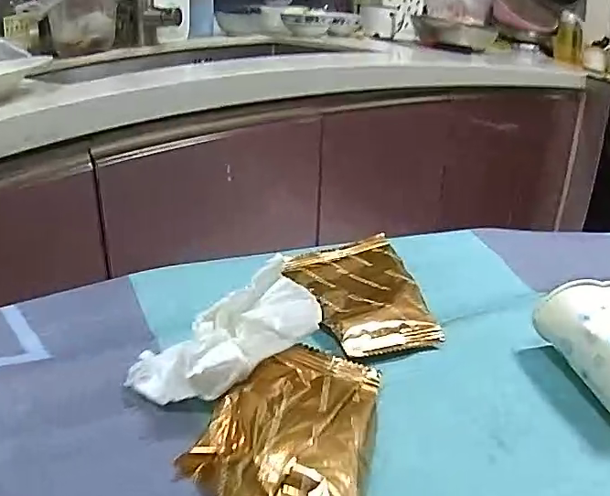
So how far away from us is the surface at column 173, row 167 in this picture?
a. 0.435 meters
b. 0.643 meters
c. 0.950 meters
b.
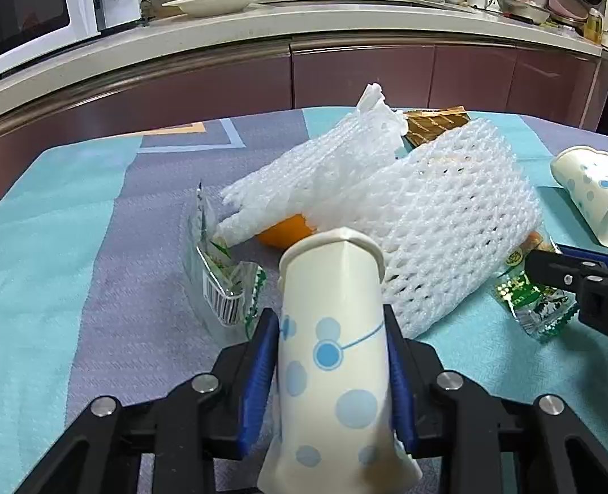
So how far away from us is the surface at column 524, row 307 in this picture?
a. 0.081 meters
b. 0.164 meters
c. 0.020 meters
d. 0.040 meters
b.
